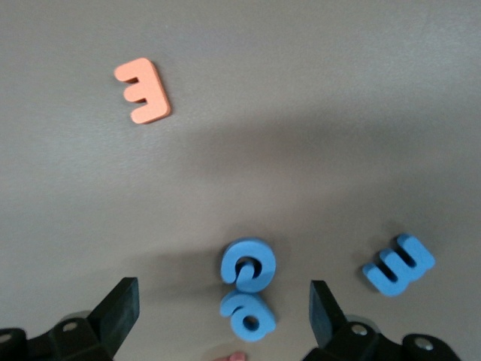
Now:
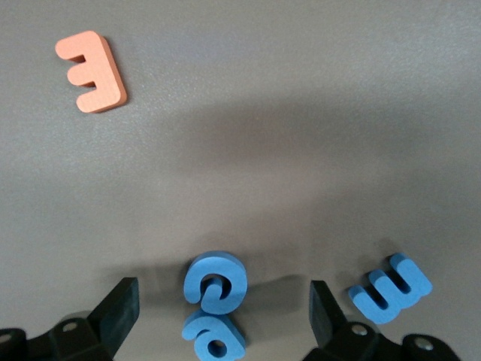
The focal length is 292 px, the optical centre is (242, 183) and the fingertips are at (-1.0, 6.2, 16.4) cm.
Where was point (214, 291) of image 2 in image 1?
[247, 272]
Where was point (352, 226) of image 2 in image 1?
[363, 211]
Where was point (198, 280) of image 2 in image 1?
[233, 262]
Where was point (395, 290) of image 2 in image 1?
[403, 265]
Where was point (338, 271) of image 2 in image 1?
[353, 250]
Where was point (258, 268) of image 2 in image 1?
[284, 250]
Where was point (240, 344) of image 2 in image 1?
[270, 319]
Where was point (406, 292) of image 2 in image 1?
[413, 267]
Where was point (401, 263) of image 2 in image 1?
[407, 241]
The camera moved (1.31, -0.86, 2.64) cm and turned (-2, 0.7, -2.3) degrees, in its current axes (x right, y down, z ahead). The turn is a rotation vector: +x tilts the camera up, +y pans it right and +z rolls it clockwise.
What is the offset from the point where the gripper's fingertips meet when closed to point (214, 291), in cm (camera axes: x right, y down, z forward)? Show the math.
Same point in image 1: (247, 272)
Lens distortion: small
Without the rotation = (247, 272) rotated by (2, -0.7, 2.3) degrees = (240, 261)
Shift in y = 261 - 291 = -30 px
Pixels from centre = 261 - 183 = 78 px
Depth = (focal length * move down - pixels from centre * move ahead) / shift = (292 * (-0.86) - 78 * 2.64) / (-30) = (-251.12 - 205.92) / (-30) = -457.04 / (-30) = 15.2 cm
Right of the camera = (x - centre x) * depth / focal length = (214 - 242) * 15.2 / 292 = -1.5 cm
Down from the camera = (y - centre y) * depth / focal length = (291 - 183) * 15.2 / 292 = 5.6 cm
From the fingertips = (right, down, depth) - fingertips = (-1.5, 5.6, 15.2) - (-1.0, 6.2, 16.4) = (-0.5, -0.6, -1.2) cm
If I closed now, would that point be between the fingertips? yes
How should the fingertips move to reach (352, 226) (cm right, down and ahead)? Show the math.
Same point in image 1: (363, 211)
Lens distortion: small
Without the rotation = (363, 211) rotated by (2, -0.7, 2.3) degrees = (357, 205)
Shift in y = 205 - 226 = -21 px
Pixels from centre = 205 - 183 = 22 px
Depth = (focal length * move down - pixels from centre * move ahead) / shift = (292 * (-0.86) - 22 * 2.64) / (-21) = (-251.12 - 58.08) / (-21) = -309.2 / (-21) = 14.7 cm
Right of the camera = (x - centre x) * depth / focal length = (352 - 242) * 14.7 / 292 = 5.5 cm
Down from the camera = (y - centre y) * depth / focal length = (226 - 183) * 14.7 / 292 = 2.2 cm
From the fingertips = (right, down, depth) - fingertips = (5.5, 2.2, 14.7) - (-1.0, 6.2, 16.4) = (6.5, -4.0, -1.7) cm
If I closed now, would that point be between the fingertips? no
